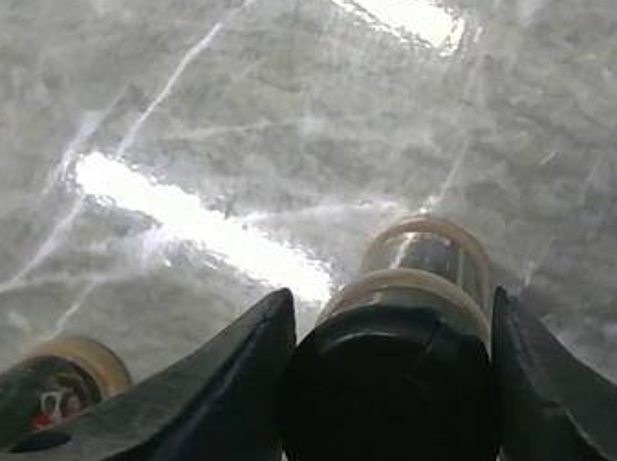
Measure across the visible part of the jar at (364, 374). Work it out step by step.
Actual span ≈ 3.7 cm
Opposite edges: (281, 382), (490, 363)
Apparent span = √((490 - 281)² + (382 - 363)²) = 210 px
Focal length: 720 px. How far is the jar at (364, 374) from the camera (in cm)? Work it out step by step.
Distance = focal length · actual span / apparent span = 720 · 3.7 / 210 = 12.7 cm
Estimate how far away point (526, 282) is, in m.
0.227
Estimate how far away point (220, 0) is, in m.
0.220
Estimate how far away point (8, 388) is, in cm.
20.5
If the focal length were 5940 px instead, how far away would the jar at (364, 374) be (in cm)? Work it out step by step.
Distance = focal length · actual span / apparent span = 5940 · 3.7 / 210 = 104.7 cm
